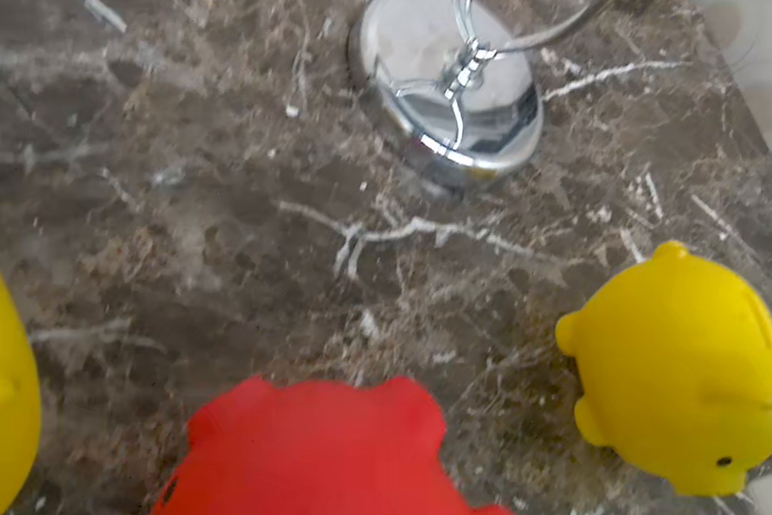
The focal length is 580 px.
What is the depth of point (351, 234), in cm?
31.9
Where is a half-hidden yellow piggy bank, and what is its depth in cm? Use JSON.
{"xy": [698, 390], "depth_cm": 27.7}
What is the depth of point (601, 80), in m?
0.508
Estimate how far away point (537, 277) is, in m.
0.376
